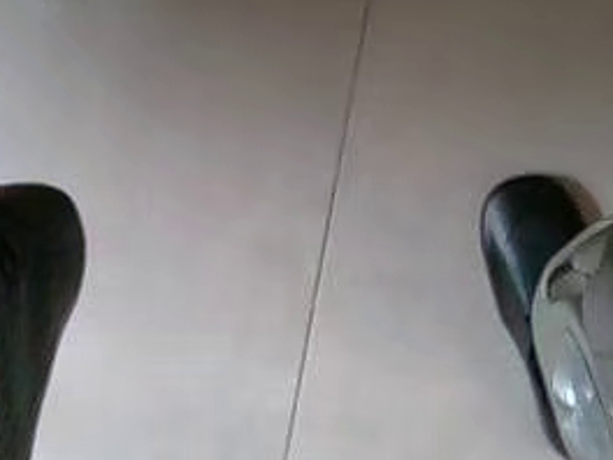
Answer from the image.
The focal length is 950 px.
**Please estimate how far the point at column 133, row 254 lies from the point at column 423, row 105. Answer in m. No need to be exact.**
Roughly 0.24 meters.

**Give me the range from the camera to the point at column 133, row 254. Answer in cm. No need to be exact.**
Around 72 centimeters.

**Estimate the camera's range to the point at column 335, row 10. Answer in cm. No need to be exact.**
Estimated at 67 centimeters.

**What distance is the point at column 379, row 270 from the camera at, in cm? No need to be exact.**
The point at column 379, row 270 sits about 70 centimeters away.

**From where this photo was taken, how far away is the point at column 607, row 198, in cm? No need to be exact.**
Estimated at 66 centimeters.

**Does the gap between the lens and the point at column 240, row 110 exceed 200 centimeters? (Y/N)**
N.

